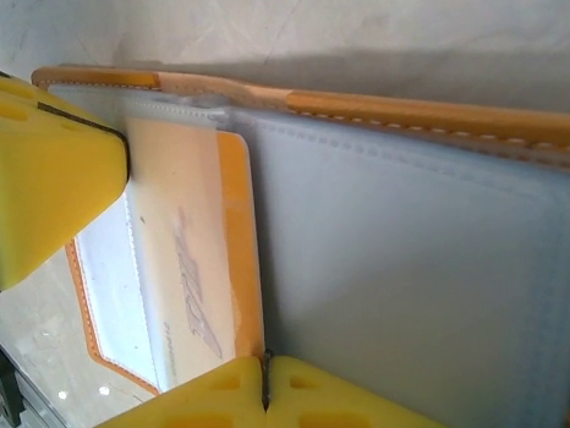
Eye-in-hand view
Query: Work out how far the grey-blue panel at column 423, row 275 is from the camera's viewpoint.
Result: 2.5in
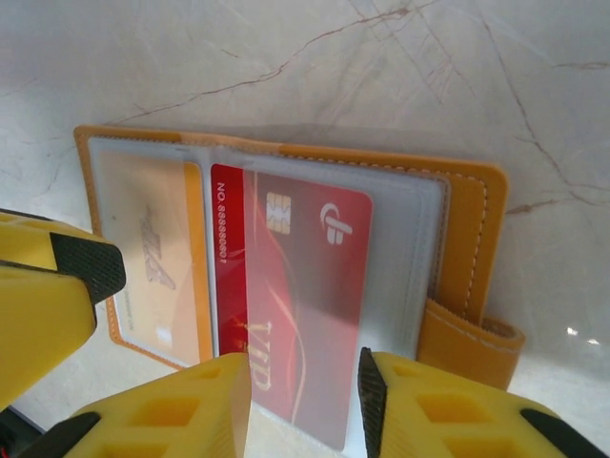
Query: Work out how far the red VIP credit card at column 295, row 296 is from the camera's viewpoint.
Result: 4.4in
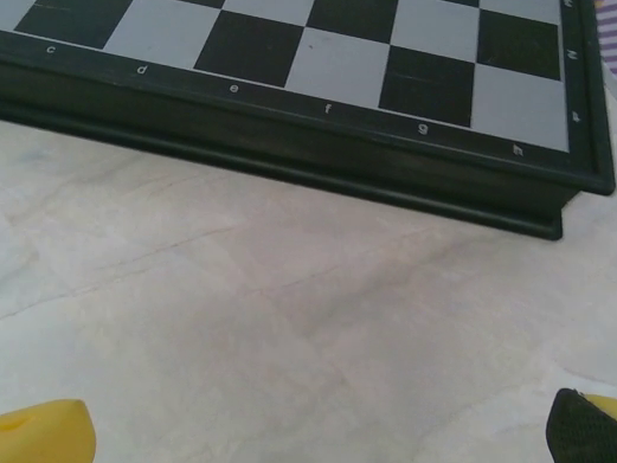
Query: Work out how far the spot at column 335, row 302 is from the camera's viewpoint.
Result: 7.7in
